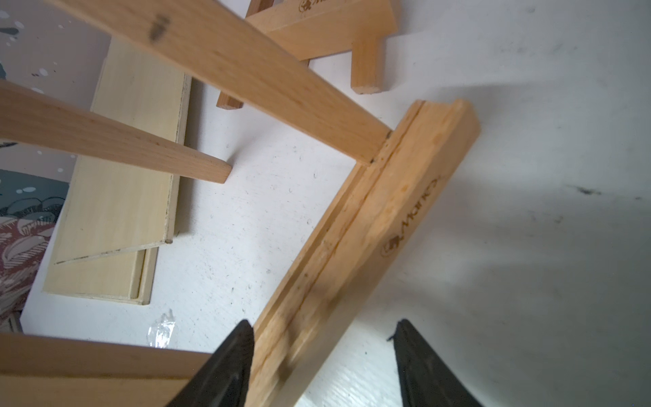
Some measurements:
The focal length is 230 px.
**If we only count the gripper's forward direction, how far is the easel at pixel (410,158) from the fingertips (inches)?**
1.0

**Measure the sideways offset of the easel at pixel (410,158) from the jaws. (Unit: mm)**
33 right

